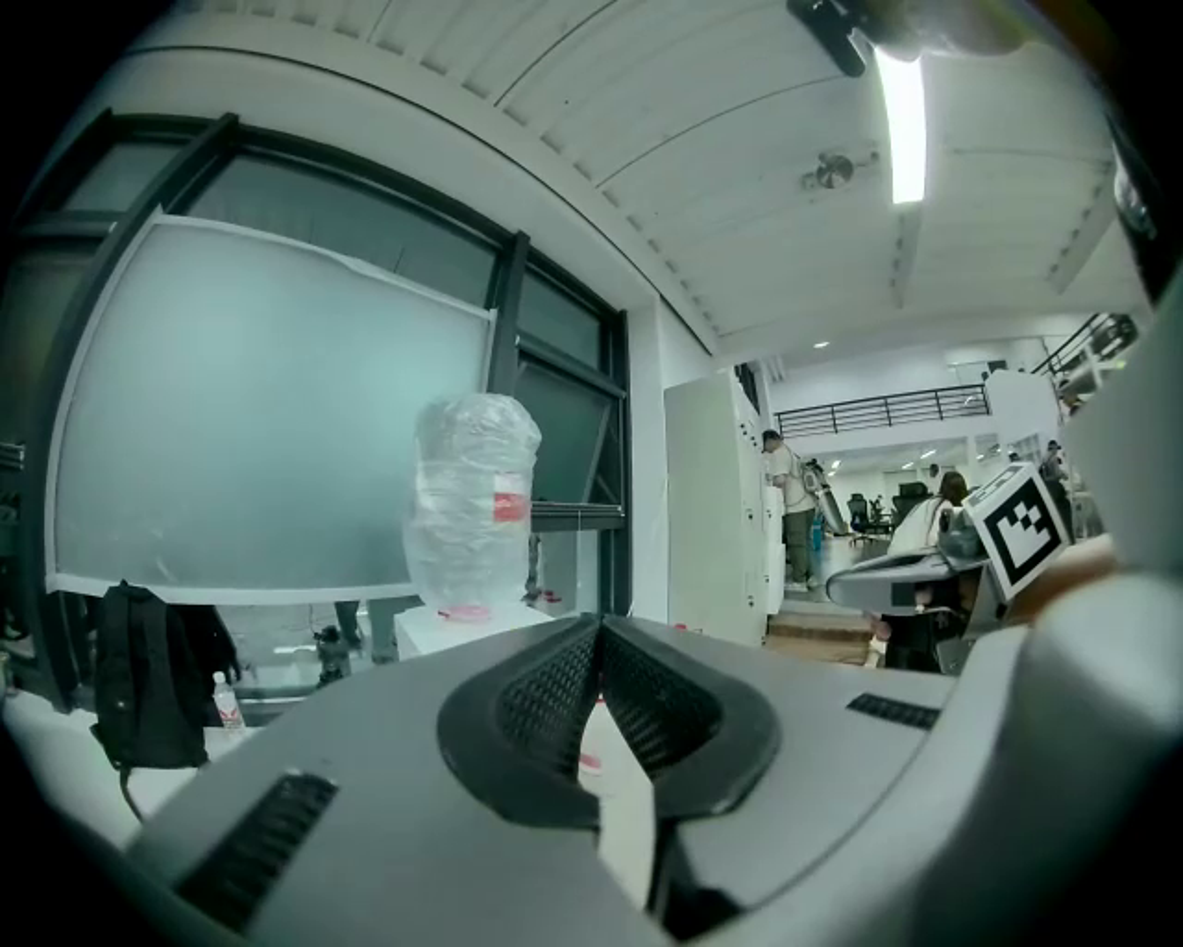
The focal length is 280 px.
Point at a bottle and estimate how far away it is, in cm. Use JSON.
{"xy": [475, 502], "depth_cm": 49.9}
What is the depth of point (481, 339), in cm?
120.3
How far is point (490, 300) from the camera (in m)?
1.282
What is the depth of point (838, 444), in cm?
579.8
